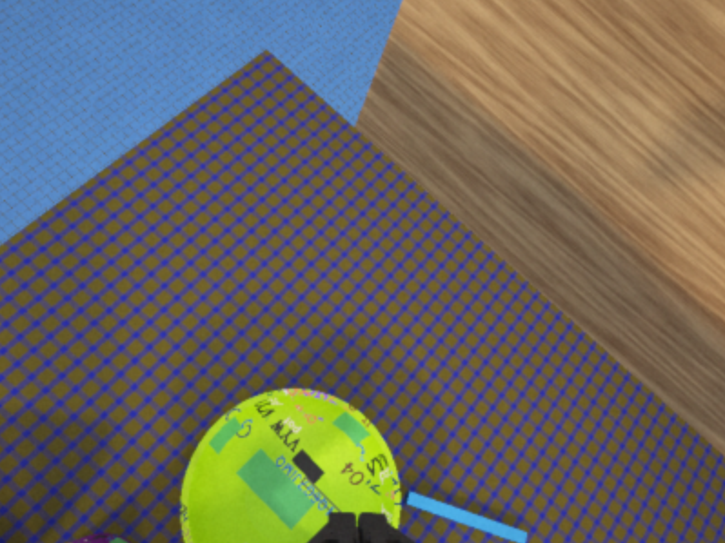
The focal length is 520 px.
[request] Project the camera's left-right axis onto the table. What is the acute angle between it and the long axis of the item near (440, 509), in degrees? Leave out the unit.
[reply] 17
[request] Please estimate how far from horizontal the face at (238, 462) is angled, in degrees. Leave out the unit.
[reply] 30
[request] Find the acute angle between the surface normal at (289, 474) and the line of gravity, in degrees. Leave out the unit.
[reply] 0
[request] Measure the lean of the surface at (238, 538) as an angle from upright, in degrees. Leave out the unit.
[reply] 60
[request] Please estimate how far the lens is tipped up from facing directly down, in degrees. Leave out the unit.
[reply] 26
